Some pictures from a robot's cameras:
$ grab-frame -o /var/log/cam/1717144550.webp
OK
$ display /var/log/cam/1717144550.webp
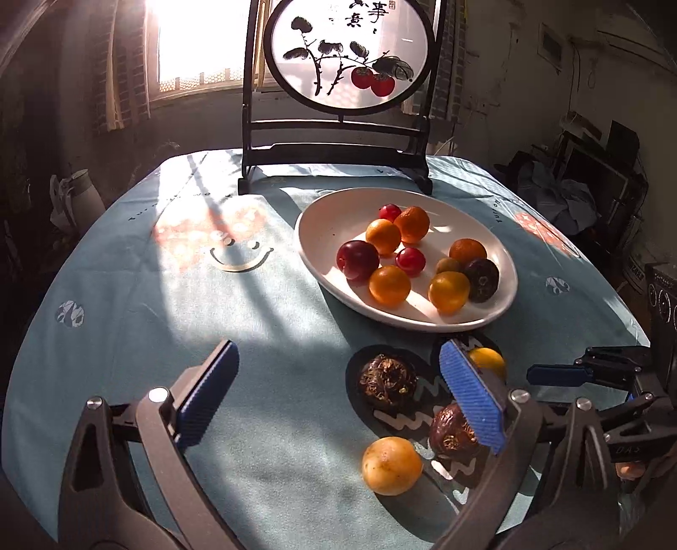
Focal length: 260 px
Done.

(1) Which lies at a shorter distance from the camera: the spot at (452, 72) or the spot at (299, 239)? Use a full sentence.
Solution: For the spot at (452, 72) versus the spot at (299, 239), closer to the camera is the spot at (299, 239).
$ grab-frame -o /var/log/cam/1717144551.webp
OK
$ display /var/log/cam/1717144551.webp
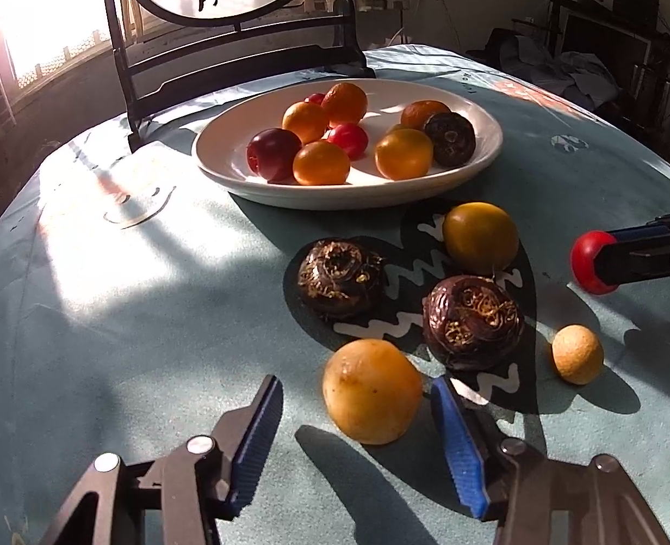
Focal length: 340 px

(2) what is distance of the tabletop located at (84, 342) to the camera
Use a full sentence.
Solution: The tabletop located at (84, 342) has a depth from the camera of 15.4 cm.
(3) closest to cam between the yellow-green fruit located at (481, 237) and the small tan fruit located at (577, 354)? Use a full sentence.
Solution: Measured from the camera, the closer of the yellow-green fruit located at (481, 237) and the small tan fruit located at (577, 354) is the small tan fruit.
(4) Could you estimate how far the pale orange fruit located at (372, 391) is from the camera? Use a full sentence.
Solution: In this image, the depth of the pale orange fruit located at (372, 391) is roughly 10.0 cm.
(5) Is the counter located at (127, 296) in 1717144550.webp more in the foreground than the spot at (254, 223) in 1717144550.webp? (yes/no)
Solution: Yes.
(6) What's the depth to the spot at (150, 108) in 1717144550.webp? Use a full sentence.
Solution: The z-distance from the camera to the spot at (150, 108) in 1717144550.webp is 71.7 cm.
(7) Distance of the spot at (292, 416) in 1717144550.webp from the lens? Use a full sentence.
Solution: The distance between the lens and the spot at (292, 416) in 1717144550.webp is 15.5 cm.
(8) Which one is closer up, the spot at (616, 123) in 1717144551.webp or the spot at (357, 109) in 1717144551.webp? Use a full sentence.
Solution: In the comparison between the spot at (616, 123) in 1717144551.webp and the spot at (357, 109) in 1717144551.webp, the closer to the camera is the spot at (357, 109) in 1717144551.webp.
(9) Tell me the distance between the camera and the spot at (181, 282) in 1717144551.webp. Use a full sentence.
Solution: From where the picture was taken, the spot at (181, 282) in 1717144551.webp is about 18.3 cm away.
